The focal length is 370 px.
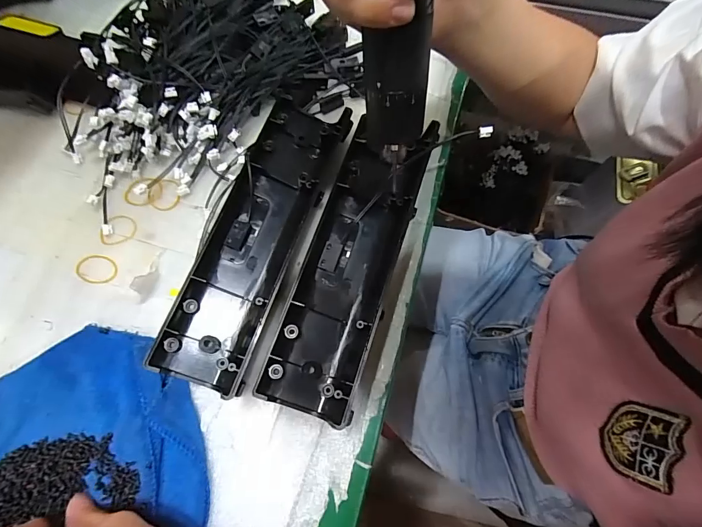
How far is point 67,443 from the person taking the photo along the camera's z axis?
0.845 feet

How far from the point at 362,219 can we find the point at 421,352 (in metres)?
0.23

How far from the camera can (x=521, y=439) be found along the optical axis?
36.3 centimetres

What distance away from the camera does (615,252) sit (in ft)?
0.86

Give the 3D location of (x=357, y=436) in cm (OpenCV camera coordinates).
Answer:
(0.5, 12.5, 26.4)

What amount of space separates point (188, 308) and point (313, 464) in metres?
0.14

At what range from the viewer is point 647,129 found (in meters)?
0.26

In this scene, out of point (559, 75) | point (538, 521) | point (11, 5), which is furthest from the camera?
point (11, 5)

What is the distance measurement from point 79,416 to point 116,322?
2.72 inches

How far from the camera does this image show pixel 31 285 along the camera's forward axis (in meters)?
0.30

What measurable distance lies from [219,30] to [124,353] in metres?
0.29

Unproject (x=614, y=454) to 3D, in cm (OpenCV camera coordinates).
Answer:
(15.6, 11.3, 21.7)

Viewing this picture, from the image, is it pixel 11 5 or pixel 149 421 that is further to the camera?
pixel 11 5

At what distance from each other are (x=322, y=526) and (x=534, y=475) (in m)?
0.23

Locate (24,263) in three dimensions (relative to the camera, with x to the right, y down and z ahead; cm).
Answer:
(-27.5, 0.0, 30.9)

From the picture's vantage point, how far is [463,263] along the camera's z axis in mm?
462

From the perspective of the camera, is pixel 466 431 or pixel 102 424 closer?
pixel 102 424

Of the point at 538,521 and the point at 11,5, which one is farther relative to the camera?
the point at 11,5

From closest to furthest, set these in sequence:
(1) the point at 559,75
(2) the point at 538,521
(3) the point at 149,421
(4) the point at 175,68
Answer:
1. (3) the point at 149,421
2. (1) the point at 559,75
3. (4) the point at 175,68
4. (2) the point at 538,521

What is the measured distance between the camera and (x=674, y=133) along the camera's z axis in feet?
0.81

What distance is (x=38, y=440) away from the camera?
26.0 centimetres

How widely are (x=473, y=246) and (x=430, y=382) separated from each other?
0.601 ft

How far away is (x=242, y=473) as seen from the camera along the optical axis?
0.25 meters
